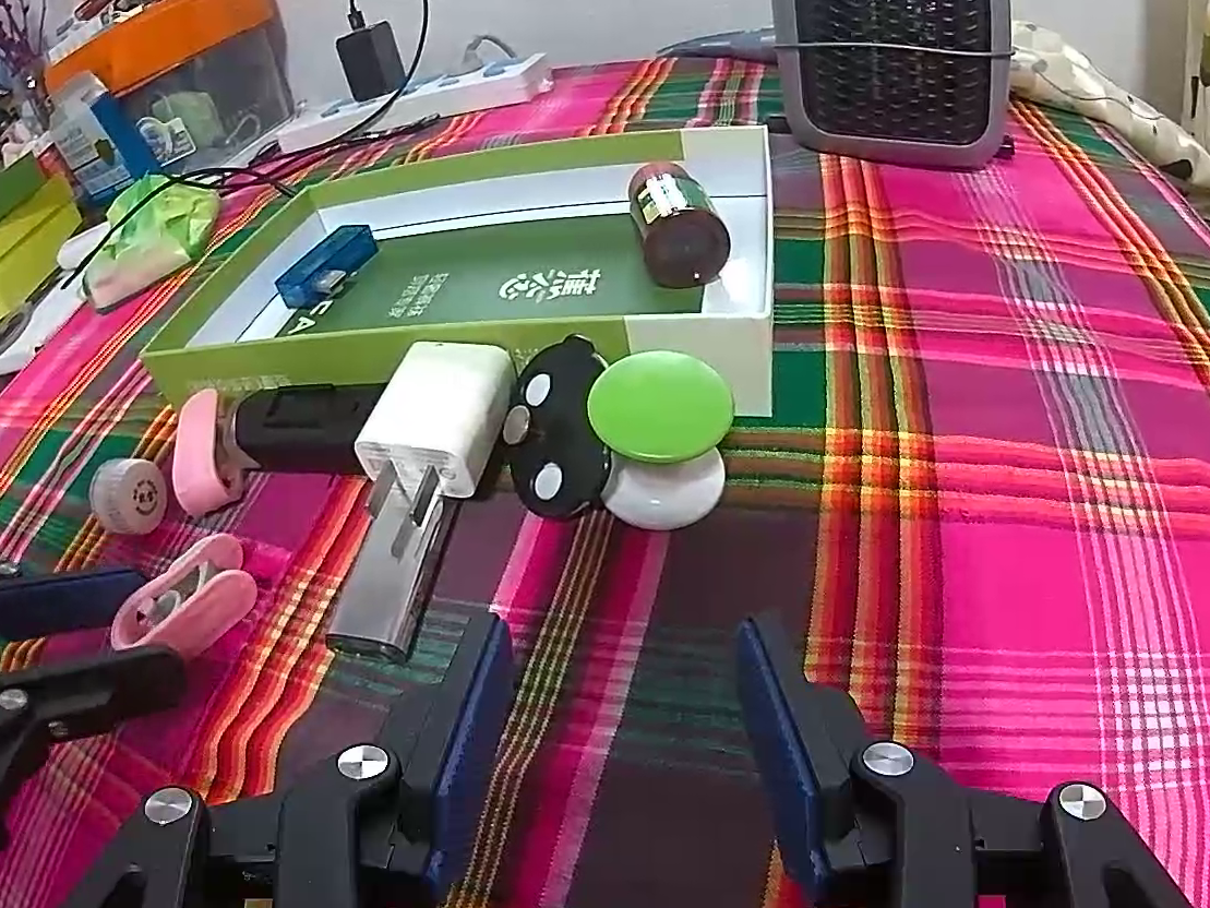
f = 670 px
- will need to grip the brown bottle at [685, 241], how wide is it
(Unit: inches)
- 1.1 in
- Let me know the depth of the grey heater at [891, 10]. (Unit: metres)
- Close to 0.237 m.
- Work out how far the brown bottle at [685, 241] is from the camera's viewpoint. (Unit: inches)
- It's roughly 8.7 in from the lens.
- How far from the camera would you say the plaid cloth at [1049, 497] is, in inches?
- Close to 5.9 in.
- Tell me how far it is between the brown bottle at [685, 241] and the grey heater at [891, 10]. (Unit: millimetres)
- roughly 167 mm
